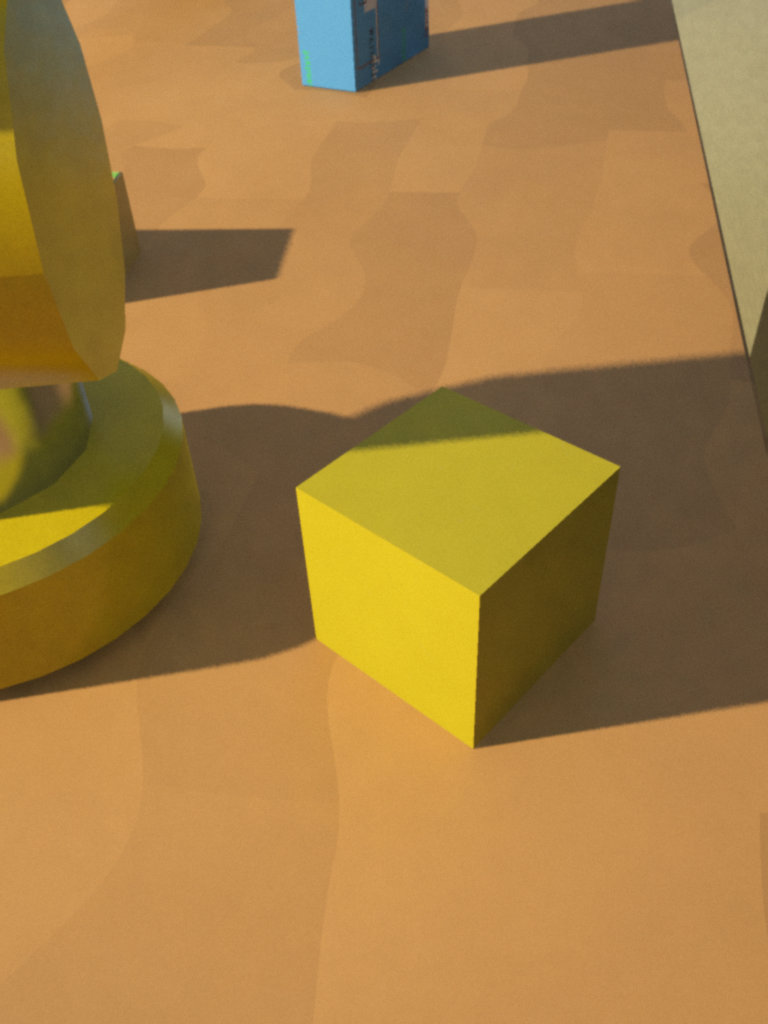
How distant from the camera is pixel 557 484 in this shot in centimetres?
18.3

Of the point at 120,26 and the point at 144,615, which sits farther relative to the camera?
the point at 120,26

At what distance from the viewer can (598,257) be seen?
0.356 m

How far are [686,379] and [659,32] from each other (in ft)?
1.329

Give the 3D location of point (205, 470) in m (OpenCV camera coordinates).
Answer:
(-0.052, -0.012, 0.266)

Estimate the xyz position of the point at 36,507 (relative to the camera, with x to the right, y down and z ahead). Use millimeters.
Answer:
(-77, -1, 202)

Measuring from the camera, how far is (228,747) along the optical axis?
195 millimetres

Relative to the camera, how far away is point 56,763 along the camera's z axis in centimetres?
19.3

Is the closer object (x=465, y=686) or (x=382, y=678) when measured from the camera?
(x=465, y=686)

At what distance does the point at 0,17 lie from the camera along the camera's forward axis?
0.147 m

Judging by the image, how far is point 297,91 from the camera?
1.724 feet

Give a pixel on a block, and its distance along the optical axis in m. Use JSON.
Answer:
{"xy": [457, 556], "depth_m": 0.168}

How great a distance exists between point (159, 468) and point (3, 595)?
4.6cm

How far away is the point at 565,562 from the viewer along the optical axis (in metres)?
0.186

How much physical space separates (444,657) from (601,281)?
0.690ft

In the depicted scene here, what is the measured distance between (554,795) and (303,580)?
83mm

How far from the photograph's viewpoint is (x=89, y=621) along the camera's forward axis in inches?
8.09

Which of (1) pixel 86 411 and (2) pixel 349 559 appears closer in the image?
(2) pixel 349 559
